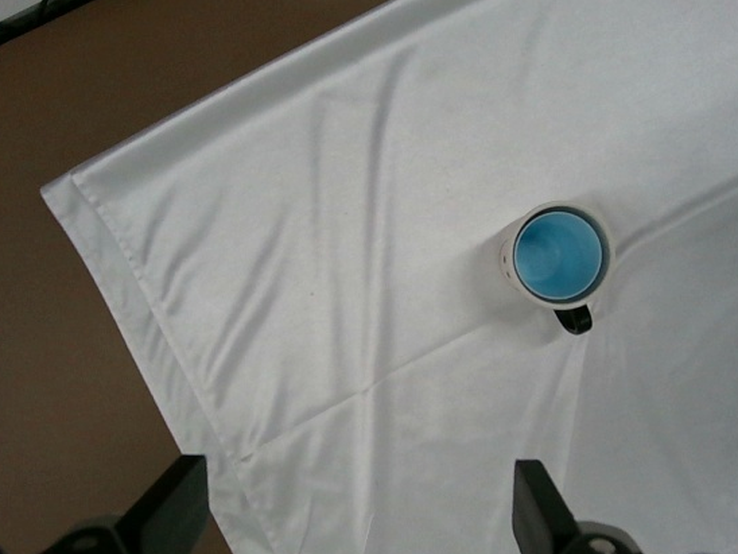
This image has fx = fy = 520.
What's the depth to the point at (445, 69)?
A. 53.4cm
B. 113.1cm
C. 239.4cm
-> A.
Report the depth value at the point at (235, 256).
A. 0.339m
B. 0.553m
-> B.
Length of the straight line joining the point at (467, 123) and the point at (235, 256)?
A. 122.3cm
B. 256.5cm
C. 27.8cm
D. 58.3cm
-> C.
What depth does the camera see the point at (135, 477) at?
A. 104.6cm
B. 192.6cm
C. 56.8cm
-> C.
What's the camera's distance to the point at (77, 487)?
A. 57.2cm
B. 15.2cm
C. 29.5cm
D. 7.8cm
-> A.
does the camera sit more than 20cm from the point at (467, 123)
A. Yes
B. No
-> A.
